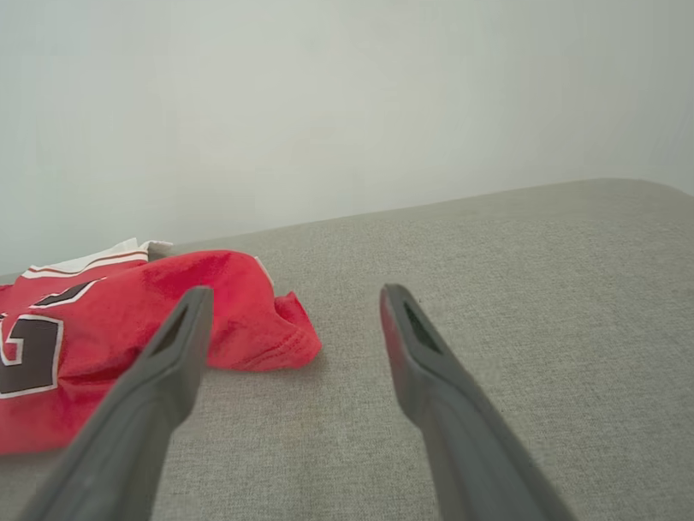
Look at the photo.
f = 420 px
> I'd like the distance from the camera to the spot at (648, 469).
approximately 195 millimeters
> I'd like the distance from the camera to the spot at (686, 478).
approximately 190 millimeters
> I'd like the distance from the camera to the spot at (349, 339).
approximately 280 millimeters
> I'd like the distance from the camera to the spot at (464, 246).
approximately 372 millimeters
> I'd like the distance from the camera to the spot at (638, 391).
approximately 228 millimeters
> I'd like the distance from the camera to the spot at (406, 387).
approximately 89 millimeters
